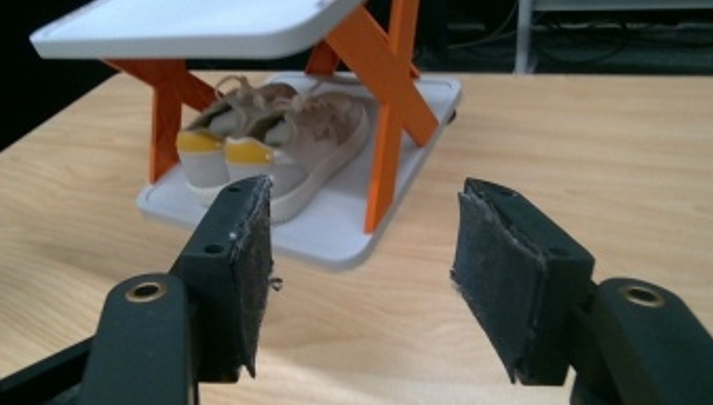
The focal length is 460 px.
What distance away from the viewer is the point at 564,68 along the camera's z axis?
1.675 meters

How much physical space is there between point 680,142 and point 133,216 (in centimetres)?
46.0

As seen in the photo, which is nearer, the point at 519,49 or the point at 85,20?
the point at 85,20

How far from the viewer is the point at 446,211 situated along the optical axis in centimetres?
34.9

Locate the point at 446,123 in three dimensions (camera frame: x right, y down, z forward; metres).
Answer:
(0.083, -0.074, 0.434)

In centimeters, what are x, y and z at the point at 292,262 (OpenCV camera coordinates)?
(-4.8, 4.4, 33.7)

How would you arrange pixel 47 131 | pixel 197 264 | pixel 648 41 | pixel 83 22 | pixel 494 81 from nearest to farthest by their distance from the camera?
pixel 197 264
pixel 83 22
pixel 494 81
pixel 47 131
pixel 648 41

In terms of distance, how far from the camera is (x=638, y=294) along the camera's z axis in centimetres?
6.9

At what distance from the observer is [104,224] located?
0.415m

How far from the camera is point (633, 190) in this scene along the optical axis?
0.332 m

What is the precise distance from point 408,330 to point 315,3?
192 mm

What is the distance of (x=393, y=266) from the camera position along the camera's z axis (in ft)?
1.046

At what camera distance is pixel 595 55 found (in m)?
1.706

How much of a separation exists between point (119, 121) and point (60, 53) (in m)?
0.295

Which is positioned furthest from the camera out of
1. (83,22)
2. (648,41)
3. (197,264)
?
(648,41)

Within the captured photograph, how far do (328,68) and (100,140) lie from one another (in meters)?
0.293

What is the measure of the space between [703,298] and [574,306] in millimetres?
247

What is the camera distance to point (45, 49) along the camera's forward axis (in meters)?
0.301

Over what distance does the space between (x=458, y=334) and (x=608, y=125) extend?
23.7 centimetres

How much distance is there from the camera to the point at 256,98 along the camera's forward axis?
375 mm

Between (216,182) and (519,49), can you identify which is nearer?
(216,182)

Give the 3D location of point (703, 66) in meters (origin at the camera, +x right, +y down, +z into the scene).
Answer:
(1.096, -0.432, 1.509)

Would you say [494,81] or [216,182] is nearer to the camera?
[216,182]
